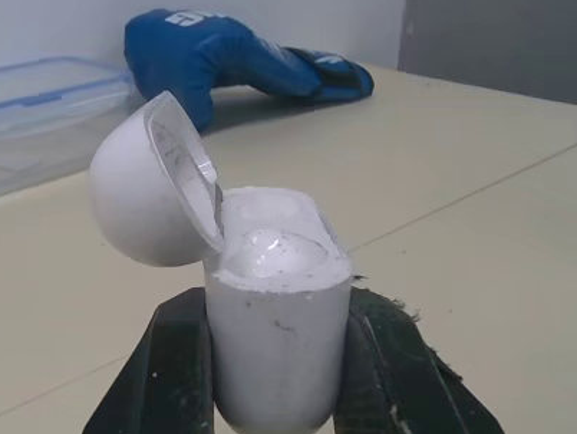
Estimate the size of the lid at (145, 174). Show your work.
Physical span ≈ 2.0 cm
Edges: (121, 126), (189, 263)
Span in the image = √((189 - 121)² + (263 - 126)²) = 153 px
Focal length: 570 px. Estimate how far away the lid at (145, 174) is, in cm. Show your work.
Distance = focal length · physical span / span in the image = 570 · 2.0 / 153 = 7.5 cm
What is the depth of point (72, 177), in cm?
49.4
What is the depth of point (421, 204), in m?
0.411
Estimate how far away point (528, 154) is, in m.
0.491
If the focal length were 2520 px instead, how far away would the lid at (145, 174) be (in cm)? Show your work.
Distance = focal length · physical span / span in the image = 2520 · 2.0 / 153 = 32.9 cm
